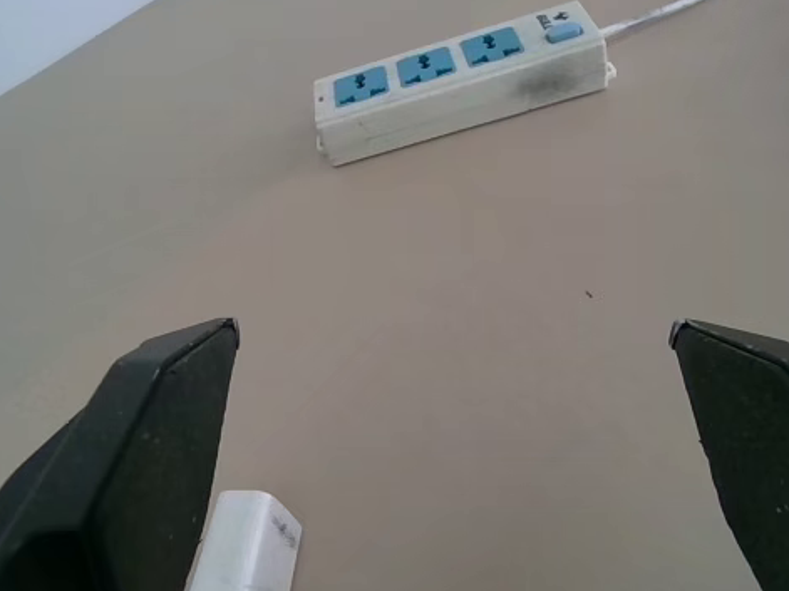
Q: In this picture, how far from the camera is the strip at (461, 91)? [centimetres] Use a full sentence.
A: From the viewpoint of this photo, the strip at (461, 91) is 38.0 cm away.
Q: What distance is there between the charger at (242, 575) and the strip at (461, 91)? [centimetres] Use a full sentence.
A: The actual distance between the charger at (242, 575) and the strip at (461, 91) is close to 27.9 cm.
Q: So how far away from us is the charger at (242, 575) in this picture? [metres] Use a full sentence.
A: In camera coordinates, the charger at (242, 575) has a depth of 0.214 m.
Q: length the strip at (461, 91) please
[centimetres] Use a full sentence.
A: Lengthwise, the strip at (461, 91) comes in at around 17.1 cm.
